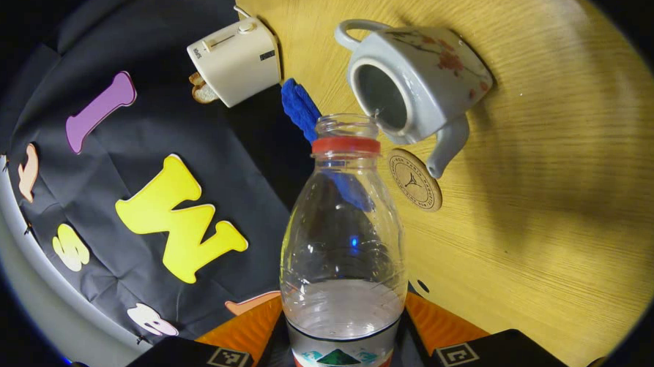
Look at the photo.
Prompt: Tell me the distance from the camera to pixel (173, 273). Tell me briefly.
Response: Approximately 562 millimetres.

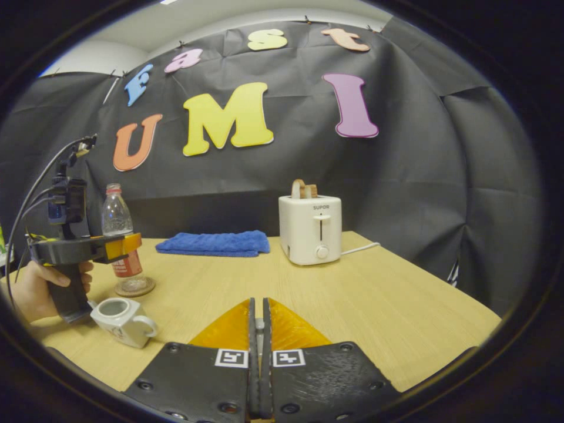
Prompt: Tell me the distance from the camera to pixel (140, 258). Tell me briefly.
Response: Approximately 464 millimetres.

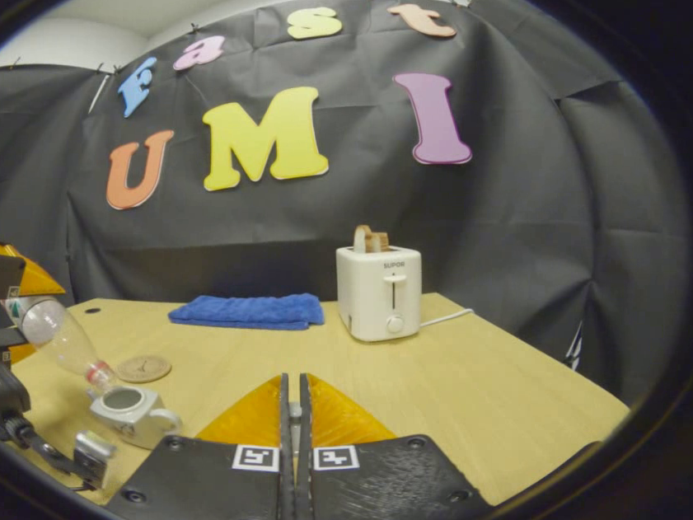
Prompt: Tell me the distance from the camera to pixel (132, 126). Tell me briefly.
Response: Approximately 723 millimetres.

